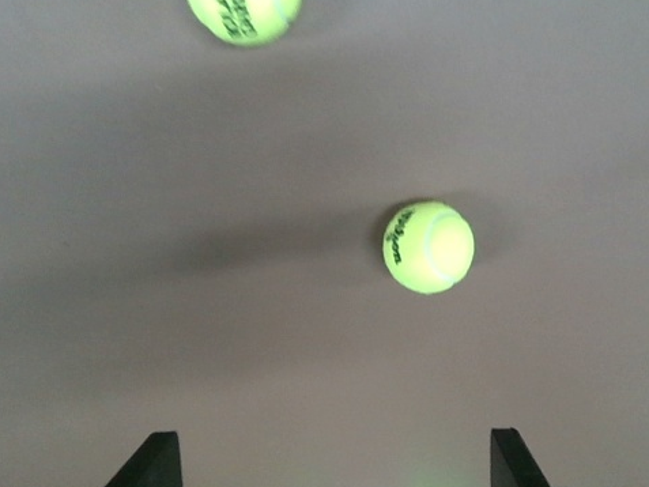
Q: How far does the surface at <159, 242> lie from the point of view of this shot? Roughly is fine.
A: Approx. 436mm
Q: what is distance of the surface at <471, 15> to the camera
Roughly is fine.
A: Approx. 351mm
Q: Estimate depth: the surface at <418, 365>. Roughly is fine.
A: Approx. 482mm
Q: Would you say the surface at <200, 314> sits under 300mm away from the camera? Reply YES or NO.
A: NO
